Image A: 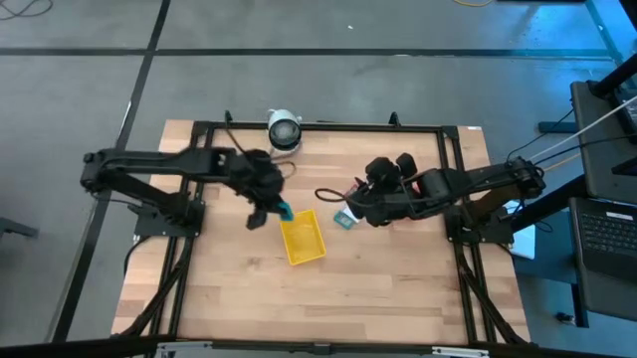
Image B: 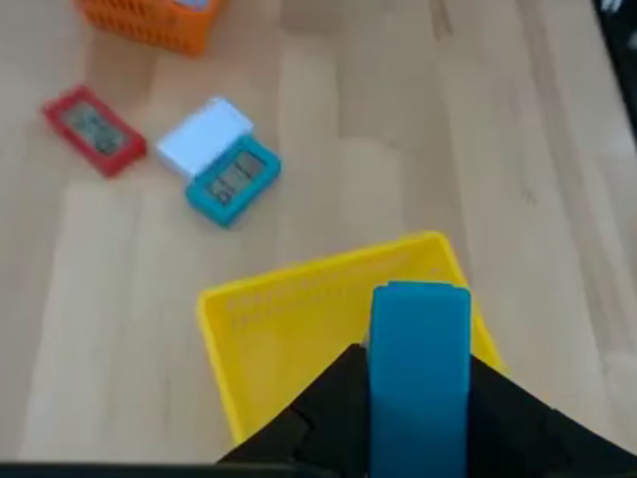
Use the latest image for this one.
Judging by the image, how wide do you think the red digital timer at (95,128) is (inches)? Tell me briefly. About 1.4in.
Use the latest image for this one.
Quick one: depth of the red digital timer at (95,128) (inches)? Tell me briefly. It's roughly 13.5in from the lens.
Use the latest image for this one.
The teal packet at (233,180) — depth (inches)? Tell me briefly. The depth is 13.9in.
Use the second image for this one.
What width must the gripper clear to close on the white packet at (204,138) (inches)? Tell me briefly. About 1.5in, judging by the image.
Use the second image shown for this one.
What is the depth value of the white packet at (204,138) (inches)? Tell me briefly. Around 14.0in.
